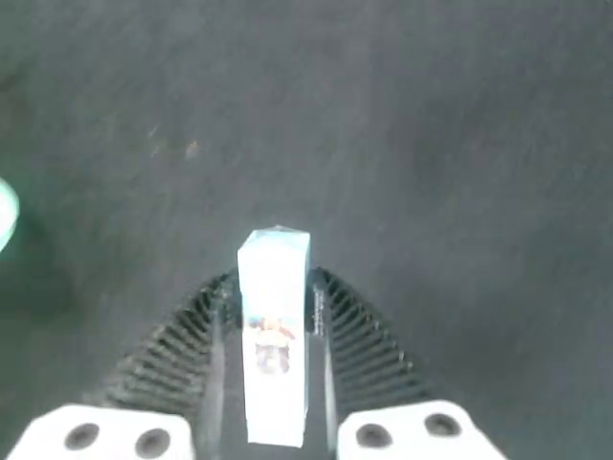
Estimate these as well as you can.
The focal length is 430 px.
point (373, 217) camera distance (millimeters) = 220
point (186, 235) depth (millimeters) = 225
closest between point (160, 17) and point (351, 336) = point (351, 336)
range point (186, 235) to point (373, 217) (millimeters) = 96
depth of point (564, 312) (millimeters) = 234
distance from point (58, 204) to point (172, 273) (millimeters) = 66
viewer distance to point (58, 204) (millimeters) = 220
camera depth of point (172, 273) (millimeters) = 232
